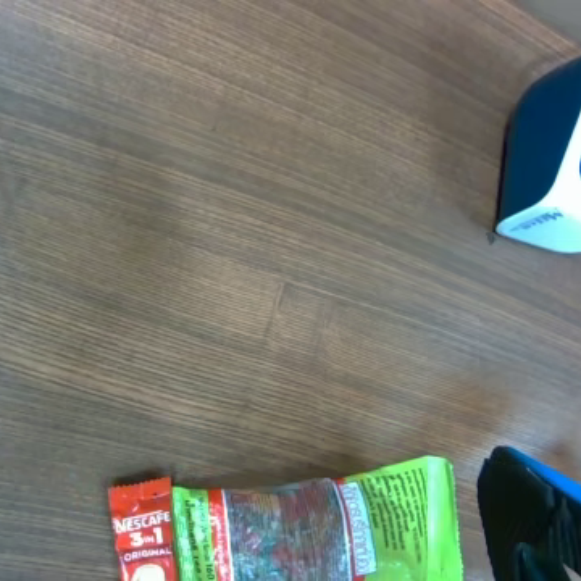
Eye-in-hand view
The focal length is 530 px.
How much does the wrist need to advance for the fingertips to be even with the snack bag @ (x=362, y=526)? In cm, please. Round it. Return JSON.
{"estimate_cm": 13}
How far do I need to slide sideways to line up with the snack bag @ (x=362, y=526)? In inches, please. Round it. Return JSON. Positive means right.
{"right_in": 3}
